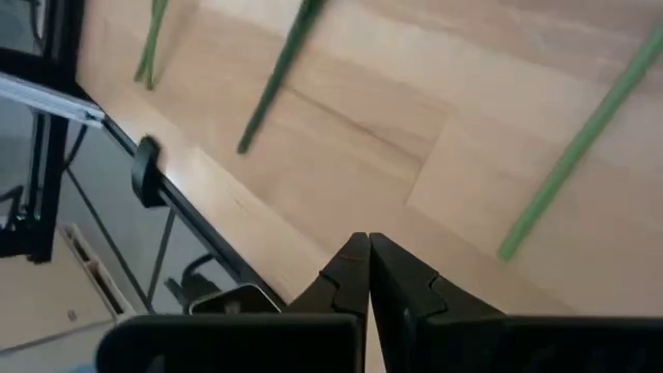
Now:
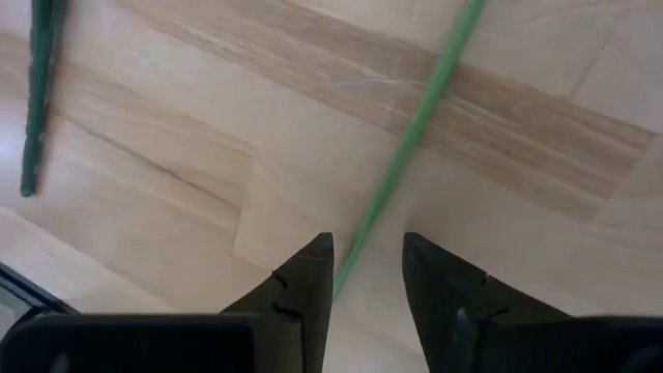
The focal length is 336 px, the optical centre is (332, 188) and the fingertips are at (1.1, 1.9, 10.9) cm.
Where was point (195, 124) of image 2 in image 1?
[401, 89]
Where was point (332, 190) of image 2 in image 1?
[524, 141]
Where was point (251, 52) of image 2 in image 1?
[468, 26]
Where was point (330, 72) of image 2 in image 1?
[545, 34]
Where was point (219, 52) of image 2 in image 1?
[438, 29]
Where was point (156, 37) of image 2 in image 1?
[385, 24]
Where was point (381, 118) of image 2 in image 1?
[592, 70]
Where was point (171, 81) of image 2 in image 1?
[389, 55]
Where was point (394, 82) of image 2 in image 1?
[612, 36]
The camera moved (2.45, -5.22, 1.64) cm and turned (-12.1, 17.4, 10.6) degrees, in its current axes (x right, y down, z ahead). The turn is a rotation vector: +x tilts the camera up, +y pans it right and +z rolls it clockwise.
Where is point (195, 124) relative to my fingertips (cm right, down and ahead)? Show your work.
Same point in image 1: (401, 89)
Lens distortion: small
Corrected for the turn = (401, 89) rotated by (12.1, -17.4, -10.6) degrees = (272, 4)
Shift in y = 4 - 124 = -120 px
Pixels from centre = 4 - 188 = -184 px
Depth = (focal length * move down - pixels from centre * move ahead) / shift = (336 * (-5.22) - (-184) * 1.64) / (-120) = (-1753.92 - (-301.76)) / (-120) = -1452.16 / (-120) = 12.1 cm
Right of the camera = (x - centre x) * depth / focal length = (195 - 332) * 12.1 / 336 = -4.9 cm
Down from the camera = (y - centre y) * depth / focal length = (124 - 188) * 12.1 / 336 = -2.3 cm
From the fingertips = (right, down, depth) - fingertips = (-4.9, -2.3, 12.1) - (1.1, 1.9, 10.9) = (-6.0, -4.2, 1.2) cm
If I closed now, would that point be between the fingertips? no
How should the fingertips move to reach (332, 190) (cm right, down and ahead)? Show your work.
Same point in image 1: (524, 141)
Lens distortion: small
Corrected for the turn = (524, 141) rotated by (12.1, -17.4, -10.6) degrees = (396, 51)
Shift in y = 51 - 190 = -139 px
Pixels from centre = 51 - 188 = -137 px
Depth = (focal length * move down - pixels from centre * move ahead) / shift = (336 * (-5.22) - (-137) * 1.64) / (-139) = (-1753.92 - (-224.68)) / (-139) = -1529.24 / (-139) = 11.0 cm
Right of the camera = (x - centre x) * depth / focal length = (332 - 332) * 11.0 / 336 = 0.0 cm
Down from the camera = (y - centre y) * depth / focal length = (190 - 188) * 11.0 / 336 = 0.1 cm
From the fingertips = (right, down, depth) - fingertips = (0.0, 0.1, 11.0) - (1.1, 1.9, 10.9) = (-1.1, -1.8, 0.1) cm
If I closed now, would that point be between the fingertips? maybe
